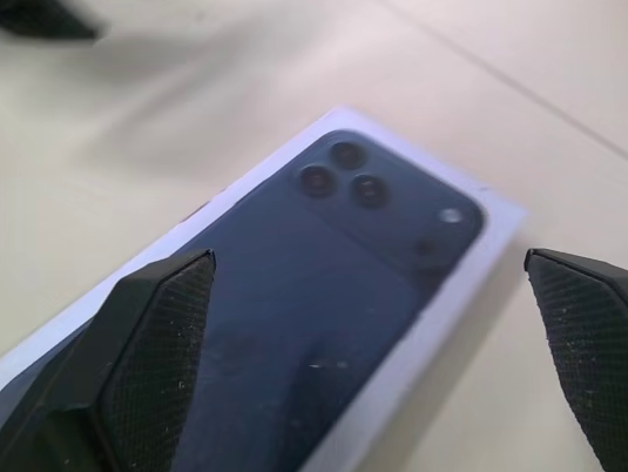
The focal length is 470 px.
Question: What's the as-the-crow-flies distance from the spot at (136, 133) to the spot at (330, 403)?
A. 171mm B. 108mm
Answer: A

Question: Length of the straight line joining the spot at (447, 435) and the spot at (146, 285)?
A. 112mm B. 236mm
Answer: A

Question: Depth-wise, the spot at (447, 435) or the spot at (155, 324): which comes first?
A. the spot at (155, 324) B. the spot at (447, 435)
Answer: A

Question: Estimate the distance from the camera to the spot at (350, 183).
A. 68mm B. 185mm C. 112mm D. 41mm
Answer: B

Question: Give the 3D distance separating the spot at (155, 324) and the spot at (157, 361). Give it in mm.
Answer: 6mm

